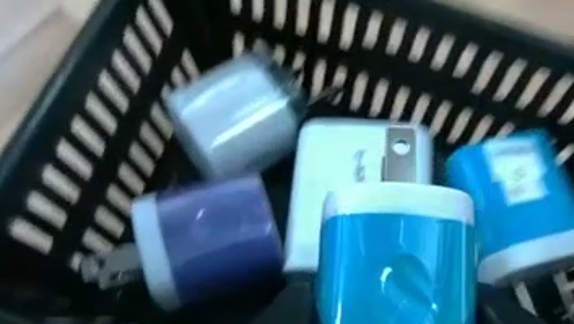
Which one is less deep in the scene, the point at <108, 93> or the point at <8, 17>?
point at <108, 93>
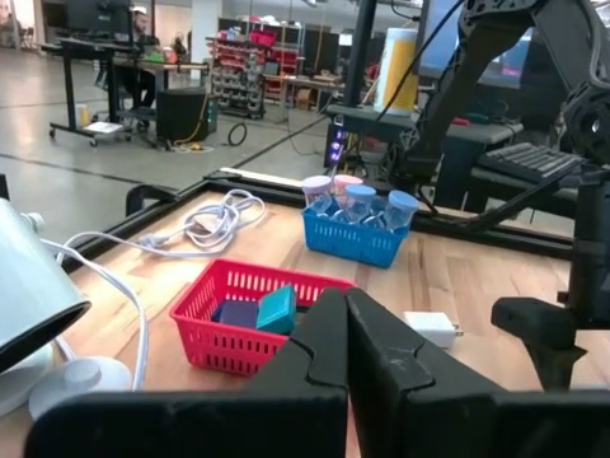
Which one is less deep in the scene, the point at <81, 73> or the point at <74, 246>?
point at <74, 246>
